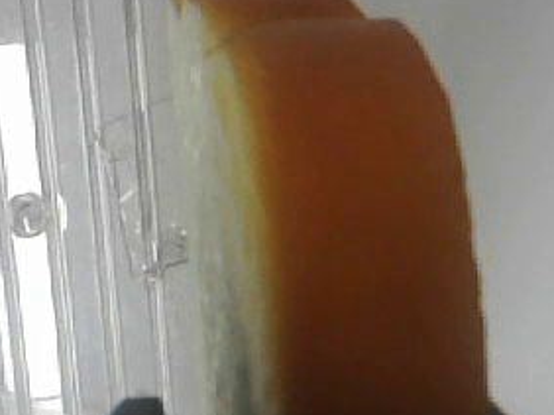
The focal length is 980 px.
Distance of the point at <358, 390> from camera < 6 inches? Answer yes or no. Yes.
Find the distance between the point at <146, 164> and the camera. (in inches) 8.8 inches.
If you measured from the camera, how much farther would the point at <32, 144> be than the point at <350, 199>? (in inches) 5.3 inches.
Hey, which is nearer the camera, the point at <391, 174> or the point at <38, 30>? The point at <391, 174>.
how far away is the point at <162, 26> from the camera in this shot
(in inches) 8.5 inches.
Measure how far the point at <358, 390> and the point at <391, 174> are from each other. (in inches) 0.8 inches.
